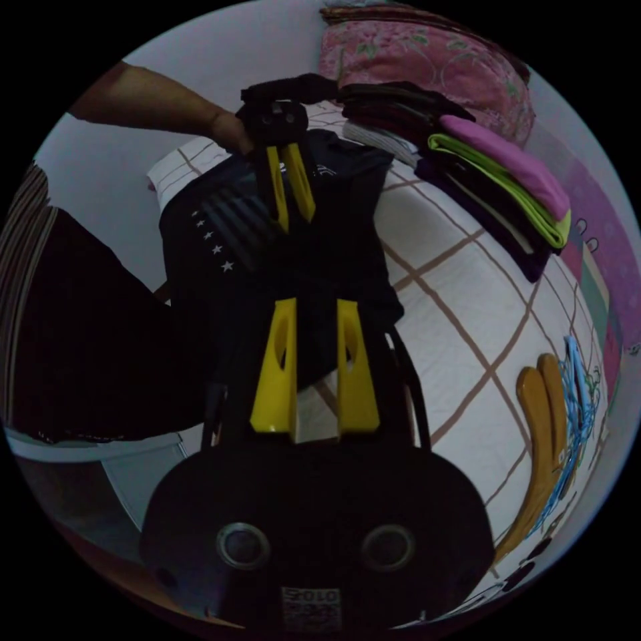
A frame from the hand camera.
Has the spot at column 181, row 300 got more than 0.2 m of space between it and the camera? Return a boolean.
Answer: True
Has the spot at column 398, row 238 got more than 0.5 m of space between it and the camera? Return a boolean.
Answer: False
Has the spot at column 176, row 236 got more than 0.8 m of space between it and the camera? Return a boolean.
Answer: False
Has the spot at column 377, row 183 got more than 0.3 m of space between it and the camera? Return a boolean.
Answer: True
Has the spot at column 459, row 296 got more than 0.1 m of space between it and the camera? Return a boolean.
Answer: True
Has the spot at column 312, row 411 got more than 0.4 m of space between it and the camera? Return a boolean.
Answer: False
